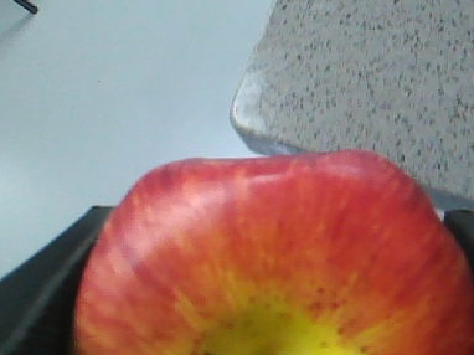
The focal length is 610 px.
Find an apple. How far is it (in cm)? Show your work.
Pixel: (299, 286)
Edge pixels: (81, 283), (473, 283)
Apparent size = 473 - 81 = 392 px
Actual size: about 5.8 cm
Depth = focal length * actual size / apparent size = 610 * 5.8 / 392 = 9.0 cm
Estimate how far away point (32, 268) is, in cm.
9.3
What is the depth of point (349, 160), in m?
0.097
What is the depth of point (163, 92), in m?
1.316
